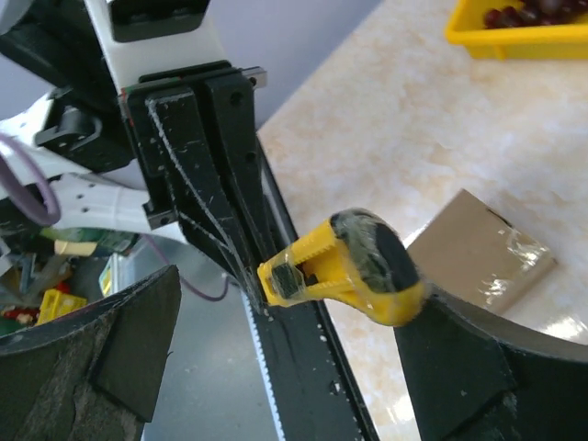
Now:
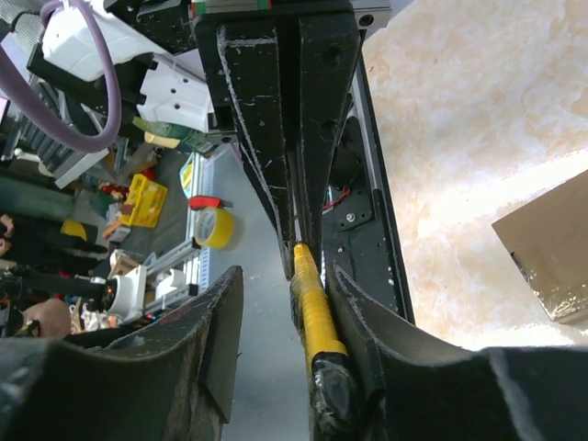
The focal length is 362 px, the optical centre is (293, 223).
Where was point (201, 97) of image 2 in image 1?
[110, 197]
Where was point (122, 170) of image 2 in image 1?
[30, 289]
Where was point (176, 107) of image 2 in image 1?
[85, 210]
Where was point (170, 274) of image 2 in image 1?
hidden
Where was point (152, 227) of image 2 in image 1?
hidden
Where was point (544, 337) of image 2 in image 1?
hidden
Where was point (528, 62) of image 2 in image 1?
[390, 130]
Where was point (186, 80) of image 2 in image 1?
[92, 185]
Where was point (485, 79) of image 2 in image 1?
[362, 146]
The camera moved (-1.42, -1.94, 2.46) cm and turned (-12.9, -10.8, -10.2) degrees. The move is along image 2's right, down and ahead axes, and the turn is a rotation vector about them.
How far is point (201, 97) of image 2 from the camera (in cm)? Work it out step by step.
Match in image 1: (110, 197)
Lens distortion: small
Corrected for the turn = (110, 197) rotated by (12.9, 10.8, 10.2) degrees = (196, 91)
Shift in y = 91 - 97 = -6 px, too small to triangulate
Depth by eye ≈ 45.6 cm
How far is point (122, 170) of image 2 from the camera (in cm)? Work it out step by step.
Match in image 1: (30, 289)
Lens distortion: small
Corrected for the turn = (30, 289) rotated by (12.9, 10.8, 10.2) degrees = (123, 168)
Shift in y = 168 - 170 = -2 px, too small to triangulate
Depth by eye ≈ 335.2 cm
